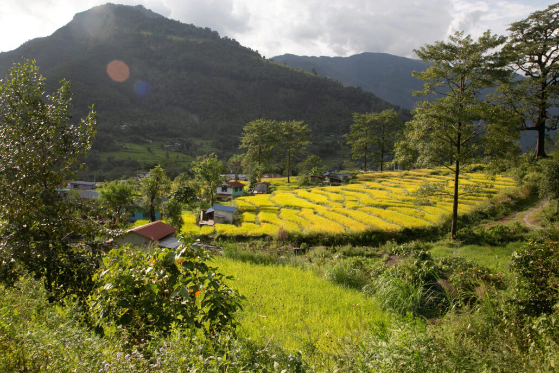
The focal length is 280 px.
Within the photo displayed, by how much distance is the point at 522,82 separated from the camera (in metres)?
29.3

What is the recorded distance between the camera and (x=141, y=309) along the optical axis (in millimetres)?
3613

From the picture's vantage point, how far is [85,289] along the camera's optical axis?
4.66 meters

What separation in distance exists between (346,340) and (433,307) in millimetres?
3903

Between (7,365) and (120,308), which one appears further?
(120,308)

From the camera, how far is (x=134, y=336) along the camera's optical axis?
3607 mm

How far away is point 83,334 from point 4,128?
406 centimetres

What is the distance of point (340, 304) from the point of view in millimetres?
6578

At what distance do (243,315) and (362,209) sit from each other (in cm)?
1974

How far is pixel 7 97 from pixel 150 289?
4.39 metres

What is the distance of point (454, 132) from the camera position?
633 inches

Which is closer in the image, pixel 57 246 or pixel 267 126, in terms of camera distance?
pixel 57 246

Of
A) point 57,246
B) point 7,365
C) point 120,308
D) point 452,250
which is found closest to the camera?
point 7,365

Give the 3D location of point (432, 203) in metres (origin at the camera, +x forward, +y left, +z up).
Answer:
(24.14, -13.34, -1.52)

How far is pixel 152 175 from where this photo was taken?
79.2 ft

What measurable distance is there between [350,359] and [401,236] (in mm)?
16107

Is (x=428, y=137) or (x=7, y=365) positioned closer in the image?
(x=7, y=365)

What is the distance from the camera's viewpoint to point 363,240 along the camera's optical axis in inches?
697

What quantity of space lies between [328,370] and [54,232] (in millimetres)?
4711

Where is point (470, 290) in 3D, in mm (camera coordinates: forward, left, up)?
(6816, -4717, -2569)

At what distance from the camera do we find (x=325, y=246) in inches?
676

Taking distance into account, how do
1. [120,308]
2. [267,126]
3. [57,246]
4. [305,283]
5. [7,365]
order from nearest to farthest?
[7,365]
[120,308]
[57,246]
[305,283]
[267,126]

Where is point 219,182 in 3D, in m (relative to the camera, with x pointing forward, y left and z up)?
(32.22, 6.99, 0.44)
